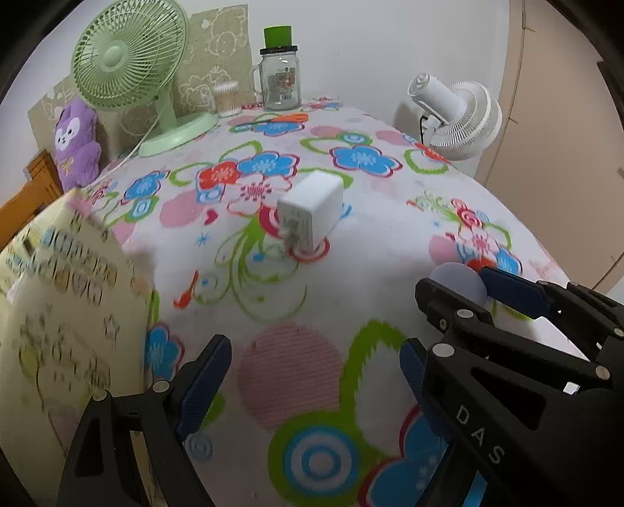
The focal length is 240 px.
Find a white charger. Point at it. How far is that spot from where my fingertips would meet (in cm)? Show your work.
Where the fingertips would meet: at (313, 334), depth ≈ 13.1 cm
White charger: at (310, 214), depth ≈ 14.0 cm
Ahead = object depth - fingertip depth = 14.0 - 13.1 = 0.9 cm
Right of the fingertips ≈ -0.2 cm
Down from the fingertips ≈ -6.9 cm
Total distance = sqrt(ahead^2 + right^2 + down^2) = sqrt(0.9^2 + (-0.2)^2 + (-6.9)^2) = 7.0 cm
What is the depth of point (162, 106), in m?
0.299
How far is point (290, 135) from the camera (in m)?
0.302
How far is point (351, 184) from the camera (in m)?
0.218
